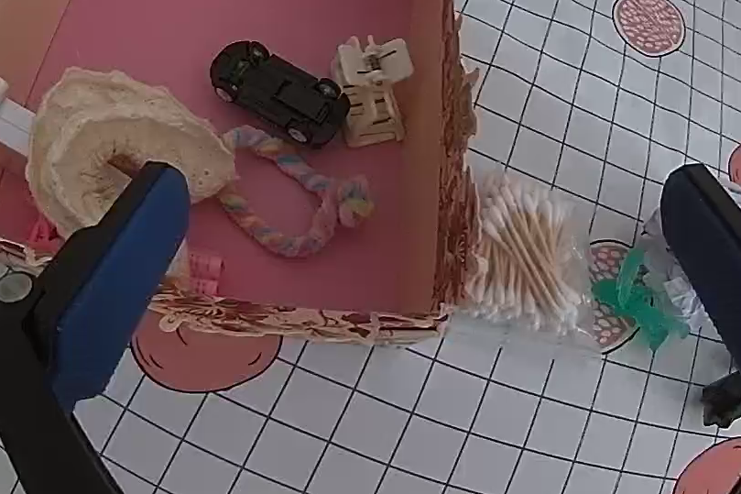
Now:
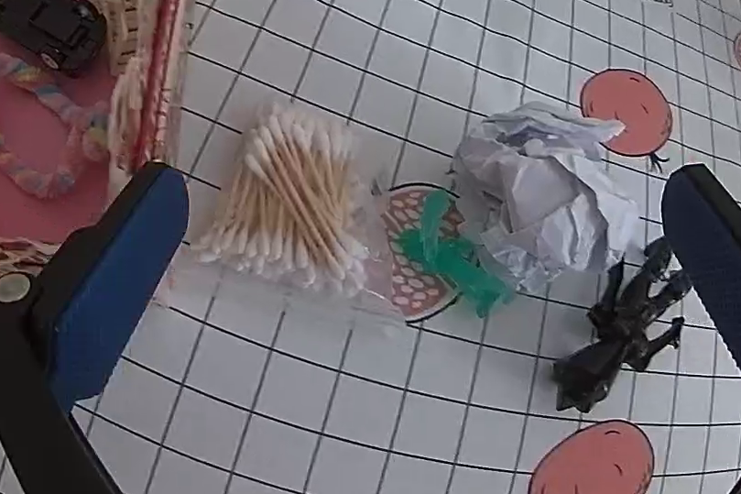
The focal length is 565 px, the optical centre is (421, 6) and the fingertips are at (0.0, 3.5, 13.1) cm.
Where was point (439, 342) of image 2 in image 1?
[618, 371]
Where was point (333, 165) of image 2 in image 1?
[553, 228]
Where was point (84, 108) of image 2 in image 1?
[337, 180]
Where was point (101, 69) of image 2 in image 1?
[338, 142]
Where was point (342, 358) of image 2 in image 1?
[544, 385]
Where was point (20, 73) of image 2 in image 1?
[263, 144]
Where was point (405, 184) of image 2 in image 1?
[597, 241]
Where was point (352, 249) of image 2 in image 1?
[570, 297]
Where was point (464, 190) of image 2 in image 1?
[652, 247]
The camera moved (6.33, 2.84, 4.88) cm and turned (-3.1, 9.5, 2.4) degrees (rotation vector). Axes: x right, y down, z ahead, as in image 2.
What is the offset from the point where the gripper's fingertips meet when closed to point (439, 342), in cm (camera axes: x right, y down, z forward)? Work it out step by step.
In image 1: (618, 371)
Lens distortion: too large to triangulate
Depth ≈ 21.8 cm
Right of the camera ≈ 0.8 cm
Down from the camera ≈ 14.9 cm
From the fingertips = (right, down, depth) - fingertips = (0.8, 14.9, 21.8) - (0.0, 3.5, 13.1) = (0.8, 11.4, 8.7) cm
Between the fingers? no
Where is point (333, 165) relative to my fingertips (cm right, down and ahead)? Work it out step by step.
In image 1: (553, 228)
Lens distortion: too large to triangulate
Depth ≈ 22.9 cm
Right of the camera ≈ -3.7 cm
Down from the camera ≈ 6.7 cm
From the fingertips = (right, down, depth) - fingertips = (-3.7, 6.7, 22.9) - (0.0, 3.5, 13.1) = (-3.7, 3.2, 9.8) cm
Between the fingers? no
